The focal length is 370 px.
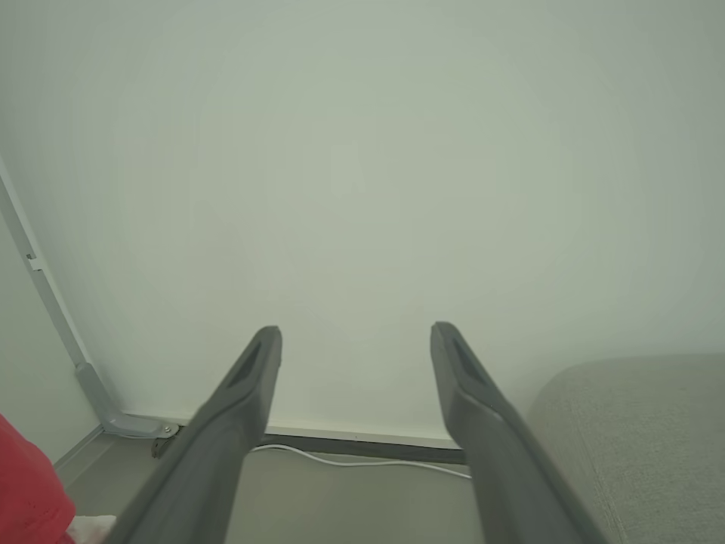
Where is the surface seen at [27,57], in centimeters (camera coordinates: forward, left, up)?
(62.0, 57.9, 37.2)

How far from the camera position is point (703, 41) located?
17.21 inches

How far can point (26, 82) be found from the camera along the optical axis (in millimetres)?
638

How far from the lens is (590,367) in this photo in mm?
467

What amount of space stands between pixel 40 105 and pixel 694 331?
1163mm

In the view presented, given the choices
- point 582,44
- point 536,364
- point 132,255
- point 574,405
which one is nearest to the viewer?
point 574,405

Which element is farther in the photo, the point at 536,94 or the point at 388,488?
the point at 388,488

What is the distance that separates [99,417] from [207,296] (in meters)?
0.498

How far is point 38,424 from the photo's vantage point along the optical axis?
0.746 metres

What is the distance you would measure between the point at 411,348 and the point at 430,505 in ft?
0.990

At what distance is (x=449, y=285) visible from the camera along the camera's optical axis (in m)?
0.621

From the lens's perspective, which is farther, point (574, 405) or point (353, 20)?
point (353, 20)

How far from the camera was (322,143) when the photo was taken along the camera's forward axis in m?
0.579

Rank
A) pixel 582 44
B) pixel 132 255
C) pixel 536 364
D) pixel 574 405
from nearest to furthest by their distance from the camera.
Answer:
pixel 574 405, pixel 582 44, pixel 536 364, pixel 132 255

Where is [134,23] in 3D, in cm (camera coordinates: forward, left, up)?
(56.7, 34.9, 37.9)

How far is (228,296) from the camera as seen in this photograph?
0.725 m

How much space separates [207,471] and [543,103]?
1.868ft

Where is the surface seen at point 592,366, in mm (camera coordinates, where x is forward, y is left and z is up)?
(472, -293, -120)

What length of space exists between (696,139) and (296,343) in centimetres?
68.7

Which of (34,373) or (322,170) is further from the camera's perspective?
(34,373)

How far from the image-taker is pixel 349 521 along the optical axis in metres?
0.651

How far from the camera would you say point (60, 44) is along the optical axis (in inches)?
23.68

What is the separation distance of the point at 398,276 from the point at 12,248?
78.9 cm
